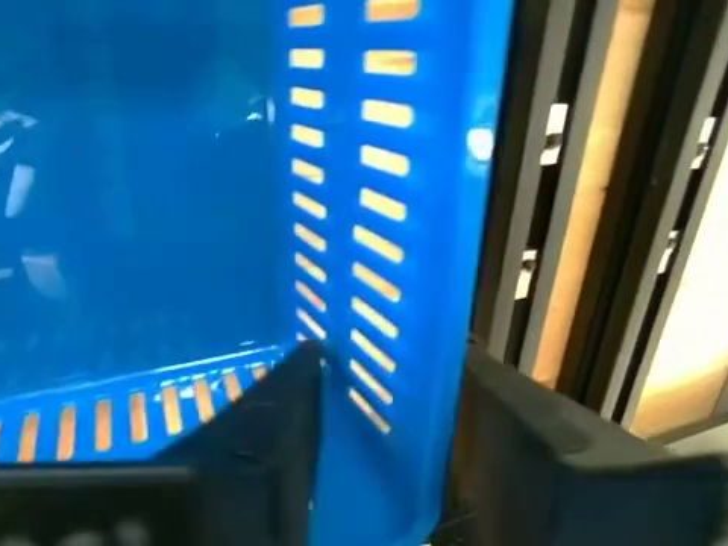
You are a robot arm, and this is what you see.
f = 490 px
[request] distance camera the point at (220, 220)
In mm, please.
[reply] 107
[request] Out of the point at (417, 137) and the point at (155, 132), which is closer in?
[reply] point at (417, 137)
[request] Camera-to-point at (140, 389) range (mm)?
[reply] 109
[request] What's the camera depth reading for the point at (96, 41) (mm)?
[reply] 86
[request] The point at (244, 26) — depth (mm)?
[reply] 94
